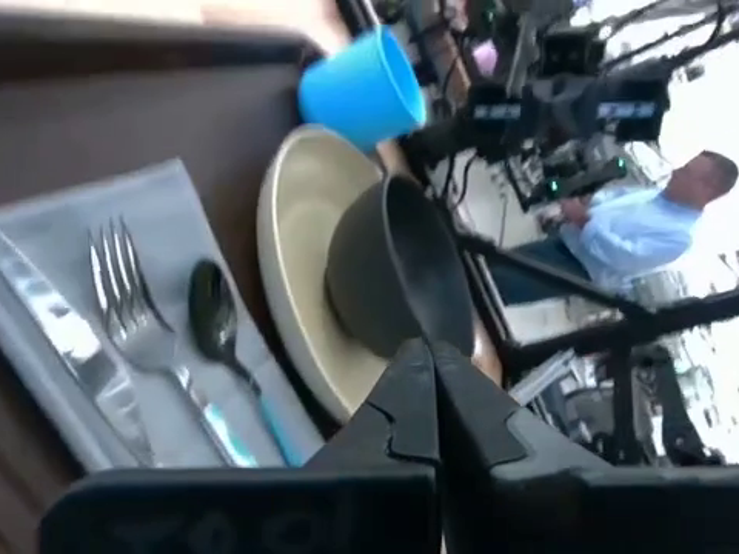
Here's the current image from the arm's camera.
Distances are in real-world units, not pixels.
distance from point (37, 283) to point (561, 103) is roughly 45 cm
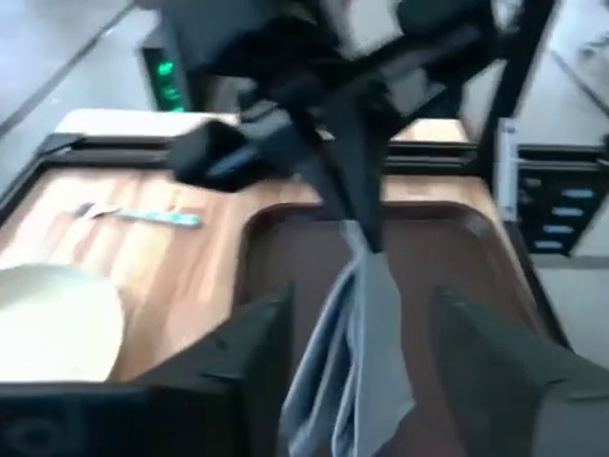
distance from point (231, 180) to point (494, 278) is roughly 40 cm
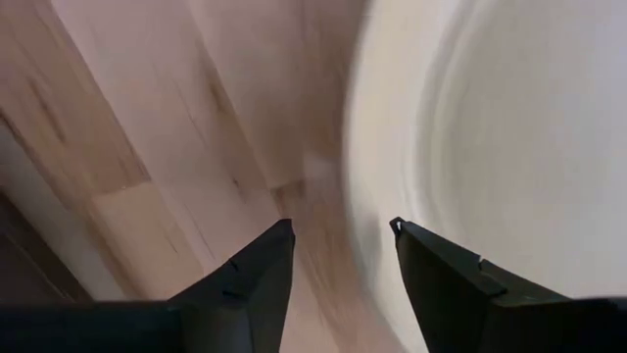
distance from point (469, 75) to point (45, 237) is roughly 18 cm
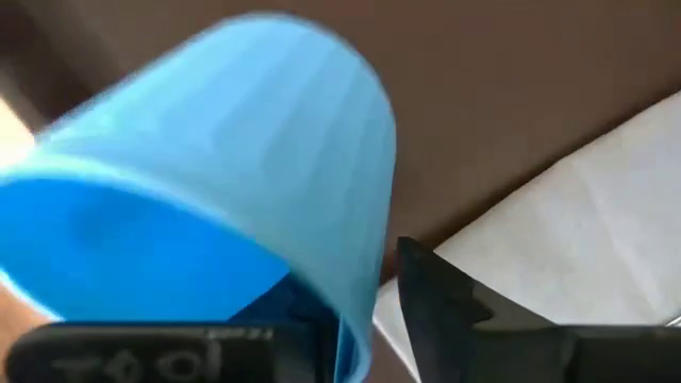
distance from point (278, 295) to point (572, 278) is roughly 16 cm
